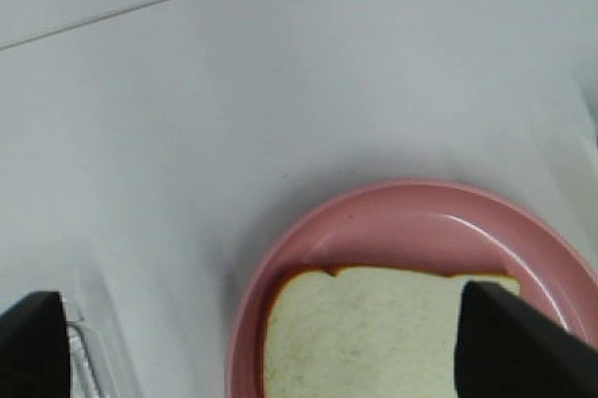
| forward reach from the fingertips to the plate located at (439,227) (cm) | 22.5 |
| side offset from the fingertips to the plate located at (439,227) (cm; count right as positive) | 10.3 |
